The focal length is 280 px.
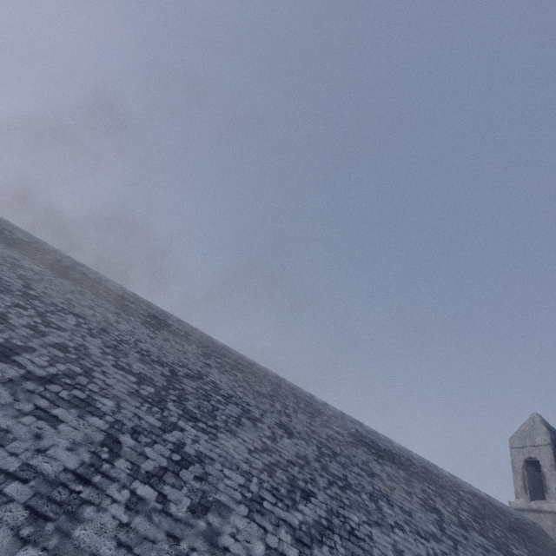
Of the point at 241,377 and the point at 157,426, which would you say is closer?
the point at 157,426

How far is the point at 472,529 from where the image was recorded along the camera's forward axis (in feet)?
22.6

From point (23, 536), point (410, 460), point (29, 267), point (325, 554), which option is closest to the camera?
point (23, 536)

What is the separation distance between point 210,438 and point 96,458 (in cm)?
198

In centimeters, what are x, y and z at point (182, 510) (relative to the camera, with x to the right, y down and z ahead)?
(-128, 313, 375)

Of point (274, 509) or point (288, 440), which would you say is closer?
point (274, 509)

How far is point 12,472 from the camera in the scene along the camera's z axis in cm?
318

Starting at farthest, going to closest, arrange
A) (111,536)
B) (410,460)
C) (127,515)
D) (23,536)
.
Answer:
(410,460) > (127,515) > (111,536) > (23,536)

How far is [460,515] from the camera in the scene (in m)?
7.23

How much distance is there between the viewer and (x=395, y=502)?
634 cm

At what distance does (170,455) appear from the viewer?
444cm

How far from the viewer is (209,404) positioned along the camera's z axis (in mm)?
6293

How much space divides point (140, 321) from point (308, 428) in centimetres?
589

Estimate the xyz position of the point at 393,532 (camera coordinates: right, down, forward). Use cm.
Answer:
(226, 494, 541)

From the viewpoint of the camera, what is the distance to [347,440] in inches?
315

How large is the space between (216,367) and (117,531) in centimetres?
504

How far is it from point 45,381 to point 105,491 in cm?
220

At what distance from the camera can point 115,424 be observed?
446 centimetres

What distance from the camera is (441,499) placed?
24.7ft

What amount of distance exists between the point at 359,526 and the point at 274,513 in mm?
1852

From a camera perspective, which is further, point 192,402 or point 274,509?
point 192,402

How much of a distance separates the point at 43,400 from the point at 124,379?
4.91 feet

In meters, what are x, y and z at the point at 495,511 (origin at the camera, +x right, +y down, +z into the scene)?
(6.68, 7.16, 8.53)
